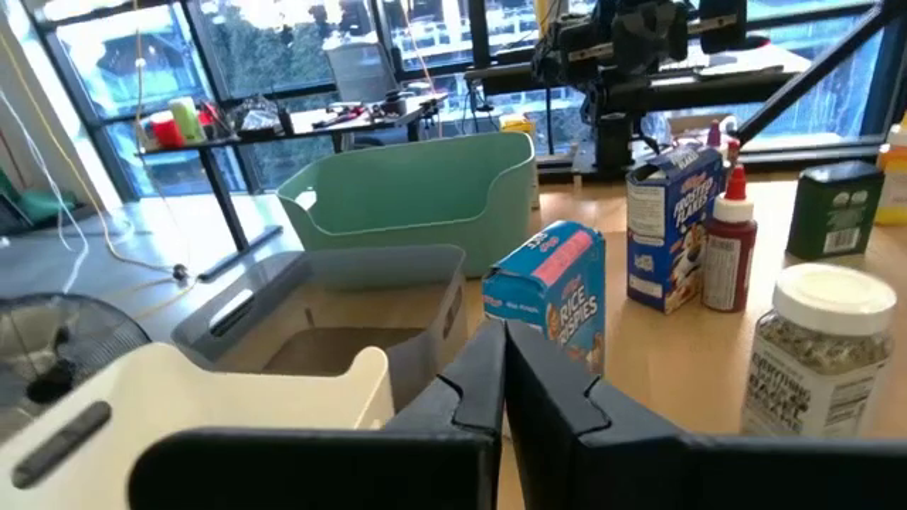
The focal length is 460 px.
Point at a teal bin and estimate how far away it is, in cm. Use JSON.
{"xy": [440, 191], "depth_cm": 60.9}
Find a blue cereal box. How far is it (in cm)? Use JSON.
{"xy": [543, 285], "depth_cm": 22.7}
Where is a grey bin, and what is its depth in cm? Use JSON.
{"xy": [316, 305], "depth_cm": 45.6}
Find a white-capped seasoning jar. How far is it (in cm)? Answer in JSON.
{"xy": [819, 342], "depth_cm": 20.9}
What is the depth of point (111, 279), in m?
2.81
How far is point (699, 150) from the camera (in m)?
0.36
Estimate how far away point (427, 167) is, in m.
0.60
